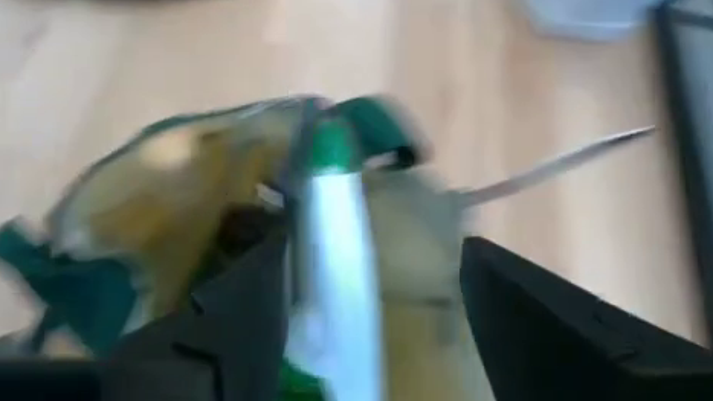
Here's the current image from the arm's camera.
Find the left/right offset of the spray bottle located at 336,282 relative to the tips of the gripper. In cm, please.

1.0 cm to the left

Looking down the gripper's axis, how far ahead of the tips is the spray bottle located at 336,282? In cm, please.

2.1 cm

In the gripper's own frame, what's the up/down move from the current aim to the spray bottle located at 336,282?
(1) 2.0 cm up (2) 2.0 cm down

(2)

